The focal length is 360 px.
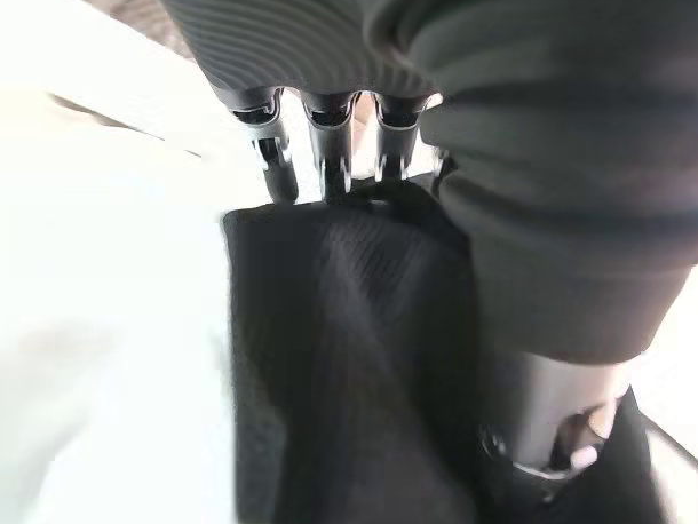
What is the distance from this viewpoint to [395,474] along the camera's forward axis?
7.2 centimetres

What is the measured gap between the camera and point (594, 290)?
5.8 cm

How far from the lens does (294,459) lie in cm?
7.5

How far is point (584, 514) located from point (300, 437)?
6.1 centimetres

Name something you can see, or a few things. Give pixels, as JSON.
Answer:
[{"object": "black cloth", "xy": [349, 362]}]

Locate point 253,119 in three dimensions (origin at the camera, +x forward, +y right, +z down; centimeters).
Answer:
(12.0, -3.1, -4.6)

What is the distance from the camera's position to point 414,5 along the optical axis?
0.06 meters

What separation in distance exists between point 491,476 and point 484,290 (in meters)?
0.04

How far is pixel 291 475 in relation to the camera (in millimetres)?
73

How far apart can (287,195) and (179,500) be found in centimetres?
12.0

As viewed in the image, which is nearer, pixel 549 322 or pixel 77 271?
pixel 549 322

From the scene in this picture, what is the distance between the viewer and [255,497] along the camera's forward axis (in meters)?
0.07

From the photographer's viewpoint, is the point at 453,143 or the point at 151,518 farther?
the point at 151,518

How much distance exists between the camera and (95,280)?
0.17 meters

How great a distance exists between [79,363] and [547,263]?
0.16m

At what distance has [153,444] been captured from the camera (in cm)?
12.7

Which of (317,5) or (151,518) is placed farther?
(151,518)

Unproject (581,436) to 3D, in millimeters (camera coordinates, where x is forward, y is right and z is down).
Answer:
(70, 47, 35)
